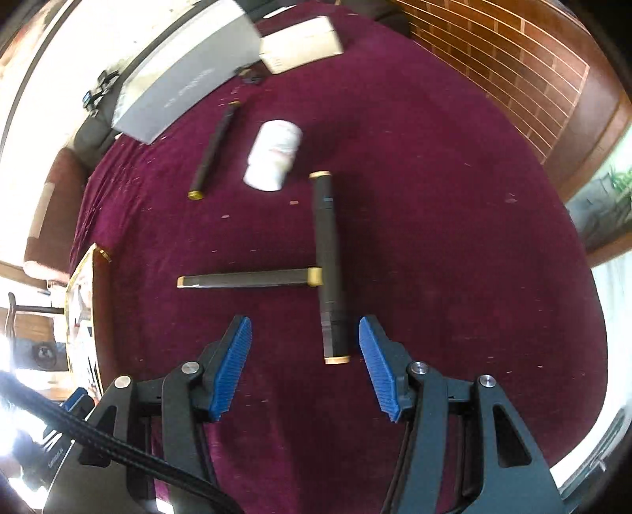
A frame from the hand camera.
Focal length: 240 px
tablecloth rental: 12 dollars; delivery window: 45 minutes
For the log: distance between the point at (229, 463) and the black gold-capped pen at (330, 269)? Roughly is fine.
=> 22cm
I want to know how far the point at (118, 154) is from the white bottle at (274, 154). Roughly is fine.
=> 53cm
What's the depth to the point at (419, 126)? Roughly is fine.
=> 18cm
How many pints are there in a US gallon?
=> 8 pints
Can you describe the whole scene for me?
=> A gripper with two blue-padded fingers is open over a table covered in dark purple cloth. Three dark sticks with gold-coloured ends and a small white bottle lie on the cloth, with a grey box and a cream-coloured item near the far edge. A brick-patterned surface shows at the upper right.
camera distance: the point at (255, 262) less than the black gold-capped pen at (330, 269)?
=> no
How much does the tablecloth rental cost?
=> 12 dollars
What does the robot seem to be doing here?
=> Arranging or picking up dark sticks
